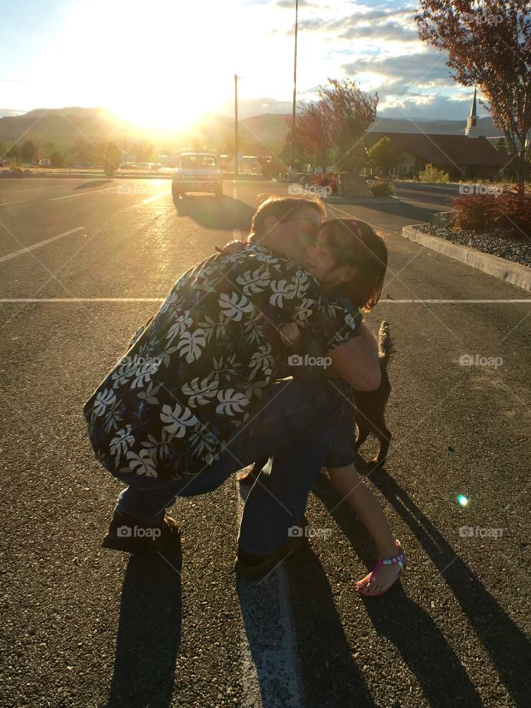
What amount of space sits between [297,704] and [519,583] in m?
1.12

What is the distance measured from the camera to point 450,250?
502 inches

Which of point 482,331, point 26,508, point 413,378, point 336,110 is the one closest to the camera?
point 26,508

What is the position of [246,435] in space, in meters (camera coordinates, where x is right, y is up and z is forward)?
(-0.07, -0.33, 2.86)

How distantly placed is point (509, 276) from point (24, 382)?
7253 mm

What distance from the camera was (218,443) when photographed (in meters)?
2.69

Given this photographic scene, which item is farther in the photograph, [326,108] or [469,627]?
[326,108]

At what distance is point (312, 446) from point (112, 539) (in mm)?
904

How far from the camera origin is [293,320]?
2600 millimetres

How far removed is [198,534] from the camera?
10.7 feet

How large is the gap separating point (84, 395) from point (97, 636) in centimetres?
254

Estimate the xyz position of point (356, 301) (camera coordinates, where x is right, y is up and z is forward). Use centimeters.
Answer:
(37, 21, 280)

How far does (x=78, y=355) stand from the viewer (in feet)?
18.9

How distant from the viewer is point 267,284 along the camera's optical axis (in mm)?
2582

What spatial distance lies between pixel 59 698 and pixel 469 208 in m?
14.1

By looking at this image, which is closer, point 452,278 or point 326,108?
point 452,278

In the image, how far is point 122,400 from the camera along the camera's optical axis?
2717mm

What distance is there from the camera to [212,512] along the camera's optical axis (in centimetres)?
347

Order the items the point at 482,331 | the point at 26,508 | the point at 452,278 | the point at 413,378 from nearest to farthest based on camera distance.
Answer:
the point at 26,508 < the point at 413,378 < the point at 482,331 < the point at 452,278

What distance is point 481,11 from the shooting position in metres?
17.1

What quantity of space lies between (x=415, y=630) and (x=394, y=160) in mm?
66464

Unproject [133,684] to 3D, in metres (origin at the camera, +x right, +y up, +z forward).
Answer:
(-0.42, -1.05, 2.32)

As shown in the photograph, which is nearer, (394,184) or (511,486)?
(511,486)
